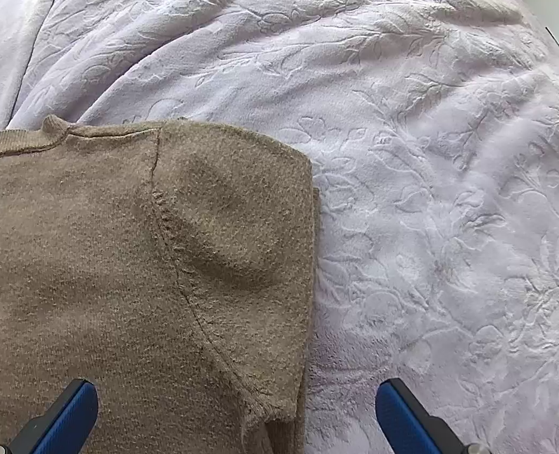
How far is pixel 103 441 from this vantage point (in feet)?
0.465

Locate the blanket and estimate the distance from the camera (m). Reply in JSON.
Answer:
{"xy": [432, 162], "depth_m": 0.246}

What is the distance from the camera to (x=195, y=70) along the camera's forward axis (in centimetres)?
23.8

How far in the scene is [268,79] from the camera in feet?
0.786

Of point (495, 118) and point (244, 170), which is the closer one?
point (244, 170)

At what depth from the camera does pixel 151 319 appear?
0.559ft

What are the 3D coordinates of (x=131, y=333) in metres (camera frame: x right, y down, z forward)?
(-0.083, 0.058, 0.166)

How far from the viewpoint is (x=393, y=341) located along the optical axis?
20.6 centimetres

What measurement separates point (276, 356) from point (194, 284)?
6.2 centimetres

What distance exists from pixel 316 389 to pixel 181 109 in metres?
0.217

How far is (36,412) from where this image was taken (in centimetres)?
13.7

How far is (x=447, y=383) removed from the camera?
200 millimetres

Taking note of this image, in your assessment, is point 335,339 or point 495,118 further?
point 495,118

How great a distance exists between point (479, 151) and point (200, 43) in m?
0.253

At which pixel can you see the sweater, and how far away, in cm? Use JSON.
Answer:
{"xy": [135, 297], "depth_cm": 17.4}

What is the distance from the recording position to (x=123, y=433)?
14.6 centimetres

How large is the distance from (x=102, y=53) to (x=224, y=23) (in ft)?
0.372

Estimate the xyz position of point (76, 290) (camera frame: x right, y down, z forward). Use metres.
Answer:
(-0.121, 0.034, 0.170)
